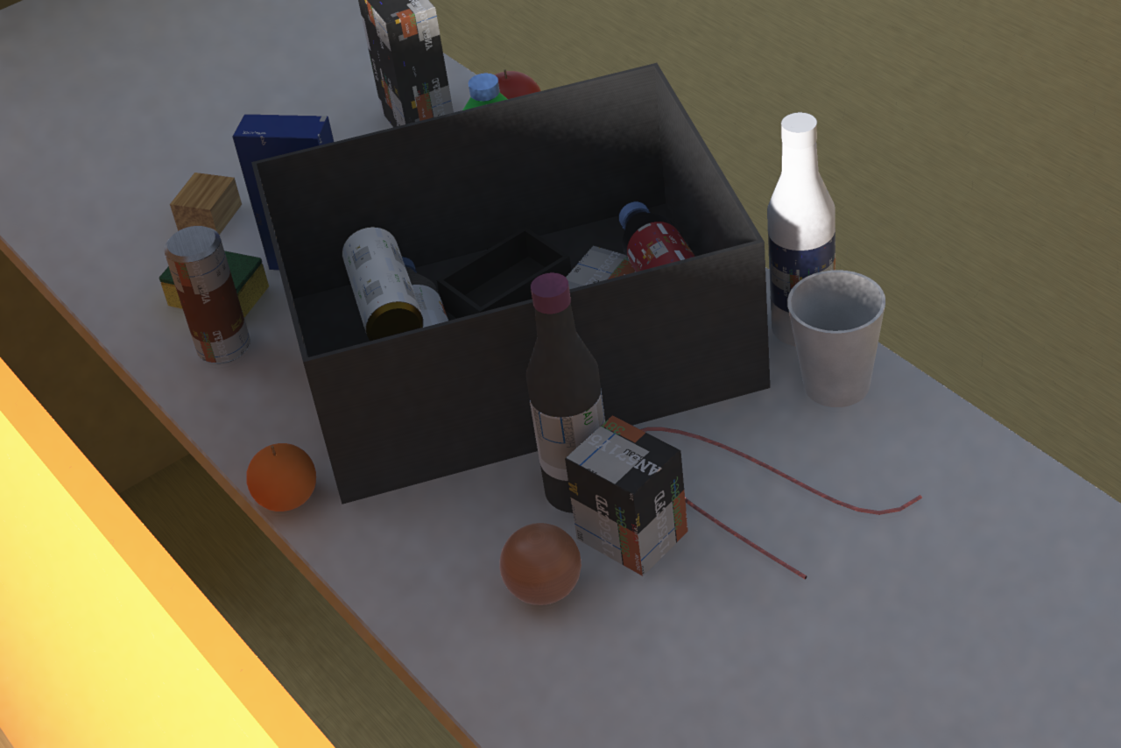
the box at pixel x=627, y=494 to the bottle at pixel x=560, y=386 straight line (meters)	0.1
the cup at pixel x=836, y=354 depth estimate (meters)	1.6
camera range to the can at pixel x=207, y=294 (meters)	1.7
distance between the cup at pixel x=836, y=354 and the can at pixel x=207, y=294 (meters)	0.6
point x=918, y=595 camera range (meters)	1.5
